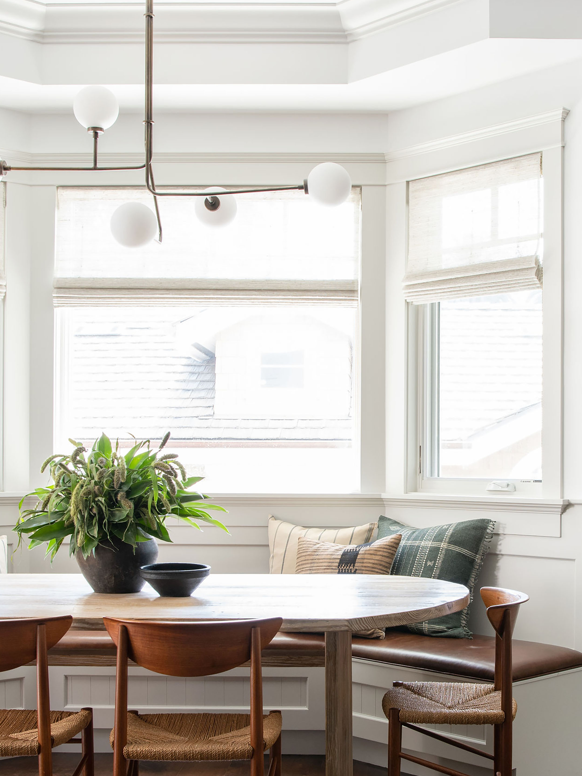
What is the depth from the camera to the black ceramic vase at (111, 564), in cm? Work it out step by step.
Opposite edges: (75, 557), (157, 557)
Physical size across the line of sight ≈ 27.5 cm
Apparent size = 157 - 75 = 82 px
Focal length ≈ 860 px
Depth = focal length · physical size / apparent size = 860 · 27.5 / 82 = 288.4 cm
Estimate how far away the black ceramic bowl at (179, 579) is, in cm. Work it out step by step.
Opposite edges: (140, 572), (209, 572)
Physical size across the line of sight ≈ 22.6 cm
Apparent size = 209 - 140 = 69 px
Depth = focal length · physical size / apparent size = 860 · 22.6 / 69 = 281.7 cm
